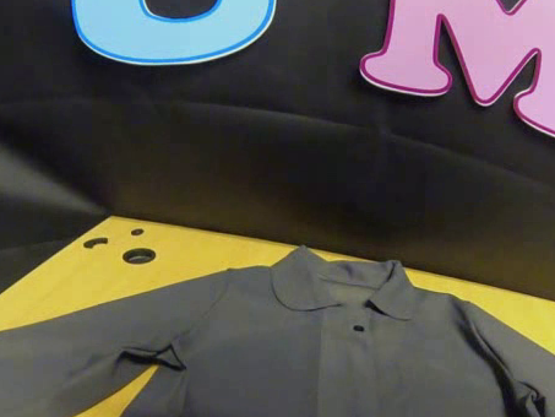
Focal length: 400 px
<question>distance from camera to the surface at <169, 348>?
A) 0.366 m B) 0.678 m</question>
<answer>A</answer>
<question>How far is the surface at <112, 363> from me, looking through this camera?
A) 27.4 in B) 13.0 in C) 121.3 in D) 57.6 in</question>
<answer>B</answer>
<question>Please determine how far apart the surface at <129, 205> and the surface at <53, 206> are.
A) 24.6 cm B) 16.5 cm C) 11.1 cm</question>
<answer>B</answer>
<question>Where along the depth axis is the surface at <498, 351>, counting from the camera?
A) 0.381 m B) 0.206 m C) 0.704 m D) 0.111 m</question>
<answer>A</answer>
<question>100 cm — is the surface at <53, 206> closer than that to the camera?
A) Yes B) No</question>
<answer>A</answer>
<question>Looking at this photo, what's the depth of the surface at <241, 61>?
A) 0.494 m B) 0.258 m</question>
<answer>A</answer>
